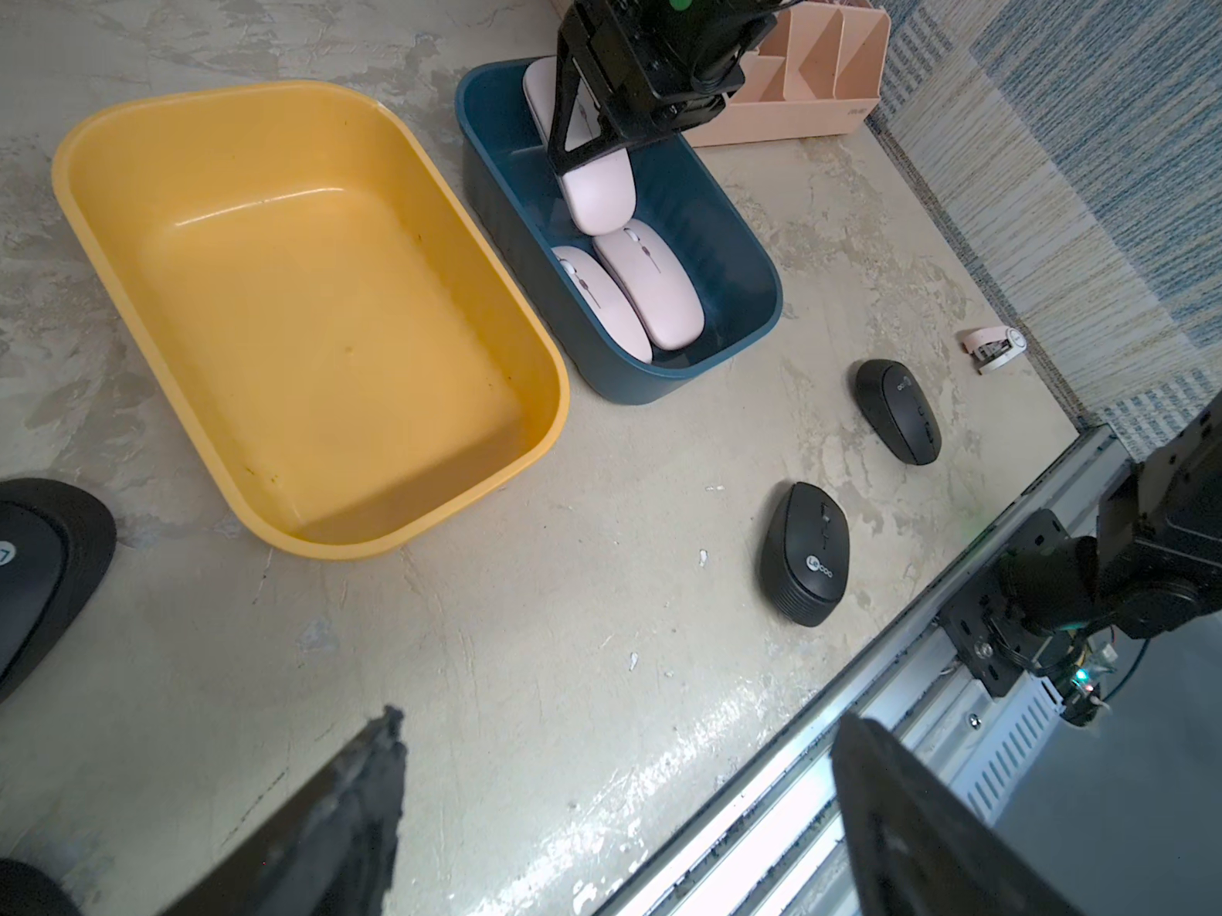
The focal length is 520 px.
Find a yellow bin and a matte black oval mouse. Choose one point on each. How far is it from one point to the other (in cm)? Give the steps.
Yellow bin: at (343, 339), depth ≈ 30.4 cm
Matte black oval mouse: at (806, 545), depth ≈ 35.0 cm
Offset in the image plane ≈ 31.1 cm
Depth offset = 35.0 - 30.4 = 4.6 cm
Straight-line distance = sqrt(offset in the image plane^2 + depth offset^2) = sqrt(31.1^2 + 4.6^2) = 31.4 cm
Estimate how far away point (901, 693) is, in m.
0.366
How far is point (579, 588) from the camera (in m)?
0.308
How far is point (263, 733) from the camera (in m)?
0.232
